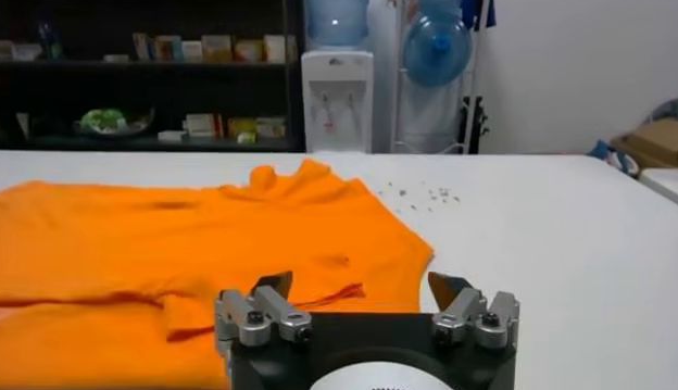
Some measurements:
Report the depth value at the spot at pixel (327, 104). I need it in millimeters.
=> 1548 millimeters.
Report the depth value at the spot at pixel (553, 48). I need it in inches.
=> Approximately 67.0 inches.
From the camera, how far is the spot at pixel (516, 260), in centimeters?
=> Close to 34.0 centimeters.
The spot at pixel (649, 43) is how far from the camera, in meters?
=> It's 1.654 meters away.
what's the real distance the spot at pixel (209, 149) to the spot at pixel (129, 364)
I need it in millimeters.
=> My estimate is 1629 millimeters.
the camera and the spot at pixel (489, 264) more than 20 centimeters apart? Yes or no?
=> yes
